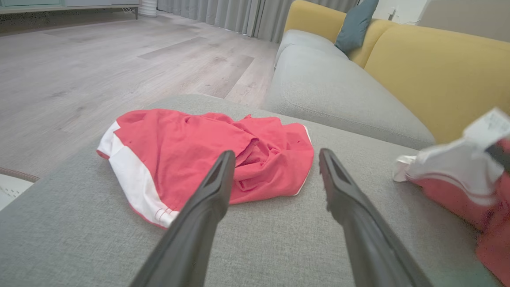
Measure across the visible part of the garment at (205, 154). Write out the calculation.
Physical size ≈ 28.2 cm
Edges: (117, 177), (306, 129)
Size in pixels = sqrt((306 - 117)^2 + (177 - 129)^2) = 195 px
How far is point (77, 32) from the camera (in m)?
1.63
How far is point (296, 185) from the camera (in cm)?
25.7
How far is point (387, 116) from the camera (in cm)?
68.9
